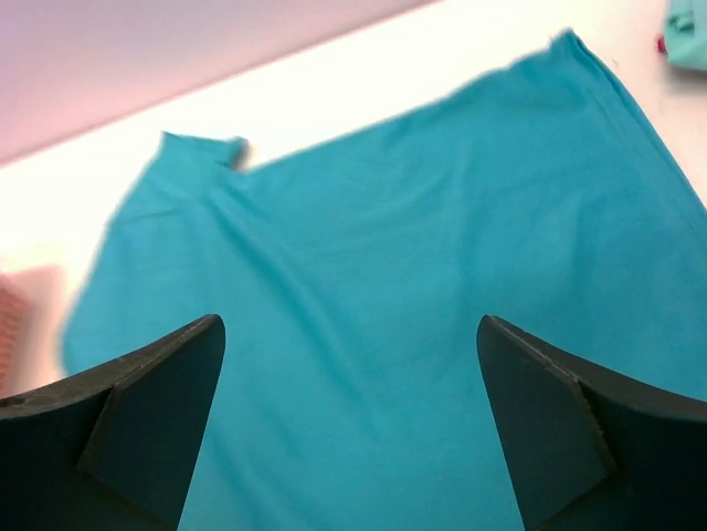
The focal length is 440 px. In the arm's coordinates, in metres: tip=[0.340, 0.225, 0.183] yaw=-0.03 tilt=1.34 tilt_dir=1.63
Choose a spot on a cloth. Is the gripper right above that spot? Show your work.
Cloth: at (526, 199)
Going straight down, the gripper lands at: (438, 399)
Error right in the picture ≈ 0.083 m
Error up in the picture ≈ 0.152 m
Picture right, in the arm's axes = (cos(yaw), sin(yaw)) = (cos(-0.03), sin(-0.03)) = (1.000, -0.030)
Picture up, in the arm's axes = (-sin(yaw), cos(yaw)) = (0.030, 1.000)
Move = error right × picture right + error up × picture up = 0.083 × (1.000, -0.030) + 0.152 × (0.030, 1.000) = (0.088, 0.150) m
Goal = tip + move = (0.340, 0.225) + (0.088, 0.150) = (0.428, 0.375) m
Distance to move = √(0.088² + 0.150²) = 0.174 m
Lined up (within 0.02 m)? 0.174 ≥ 0.02, so no
